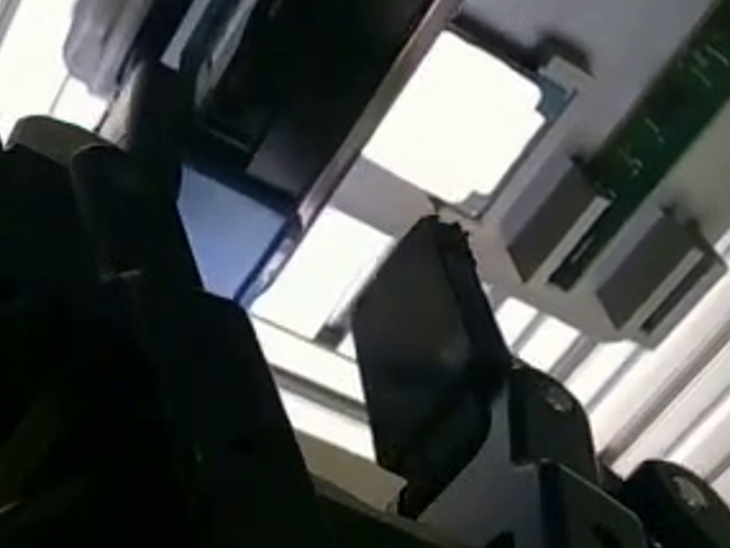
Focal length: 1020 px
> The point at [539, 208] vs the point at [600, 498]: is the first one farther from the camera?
Yes
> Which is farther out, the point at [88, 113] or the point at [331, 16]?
point at [88, 113]
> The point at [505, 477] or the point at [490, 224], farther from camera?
point at [490, 224]
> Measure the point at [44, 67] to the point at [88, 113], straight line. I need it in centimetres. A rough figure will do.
2
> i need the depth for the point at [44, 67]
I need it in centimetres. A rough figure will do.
28
